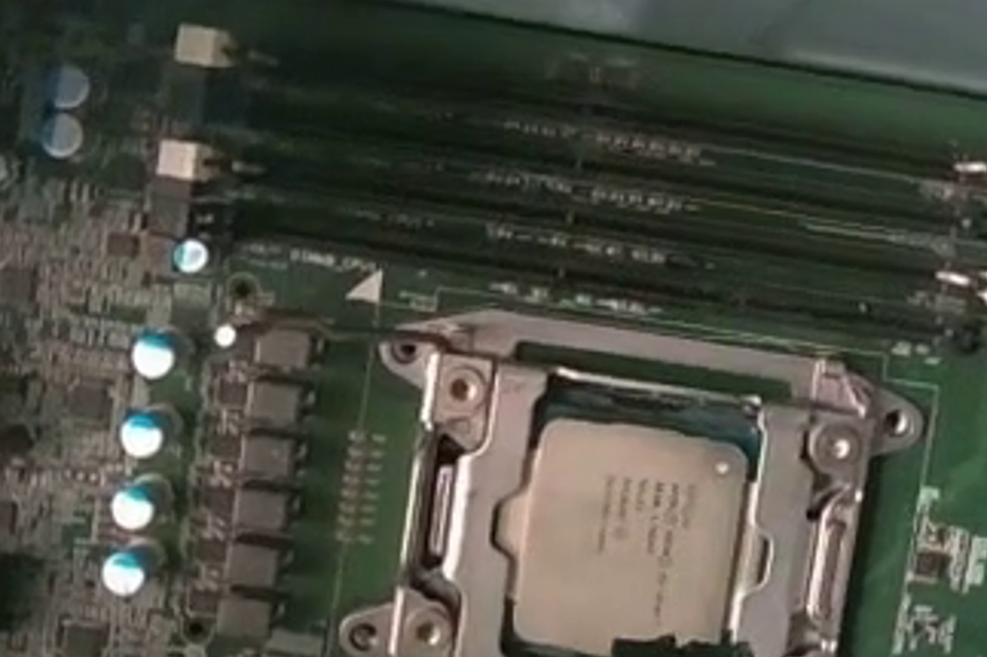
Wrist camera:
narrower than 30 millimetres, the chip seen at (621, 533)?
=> No
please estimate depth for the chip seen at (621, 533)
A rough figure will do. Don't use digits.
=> Two hundred twenty-six millimetres
